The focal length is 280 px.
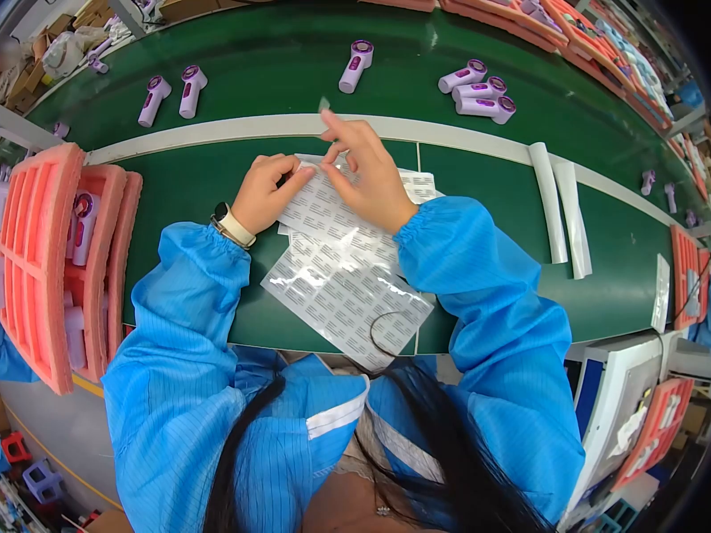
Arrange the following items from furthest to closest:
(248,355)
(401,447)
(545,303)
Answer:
(248,355) → (545,303) → (401,447)

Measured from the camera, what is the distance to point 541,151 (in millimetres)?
344

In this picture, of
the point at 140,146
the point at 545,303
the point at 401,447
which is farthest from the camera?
the point at 140,146

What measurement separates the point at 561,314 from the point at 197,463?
1.241 feet

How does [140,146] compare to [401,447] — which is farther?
[140,146]

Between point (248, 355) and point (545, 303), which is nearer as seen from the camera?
point (545, 303)

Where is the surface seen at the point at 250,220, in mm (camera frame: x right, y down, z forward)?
(-118, -53, 291)

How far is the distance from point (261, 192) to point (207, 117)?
0.244 meters

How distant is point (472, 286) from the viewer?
276 mm

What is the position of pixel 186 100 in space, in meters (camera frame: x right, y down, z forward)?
(-0.263, -0.272, 0.317)

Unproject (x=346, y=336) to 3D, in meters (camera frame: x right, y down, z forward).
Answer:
(-0.011, 0.088, 0.339)

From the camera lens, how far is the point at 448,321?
35.0cm

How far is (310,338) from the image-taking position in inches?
13.19

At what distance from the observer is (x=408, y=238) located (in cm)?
29.3

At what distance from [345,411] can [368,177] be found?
0.206 metres

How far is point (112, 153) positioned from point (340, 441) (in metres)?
0.576

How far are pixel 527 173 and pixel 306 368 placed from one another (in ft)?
1.517

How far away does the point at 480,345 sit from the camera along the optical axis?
281mm

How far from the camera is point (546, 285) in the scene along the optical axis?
35.6 cm

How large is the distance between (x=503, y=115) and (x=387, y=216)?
0.294 metres

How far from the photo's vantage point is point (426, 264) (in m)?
0.282

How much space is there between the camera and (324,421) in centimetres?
17.5
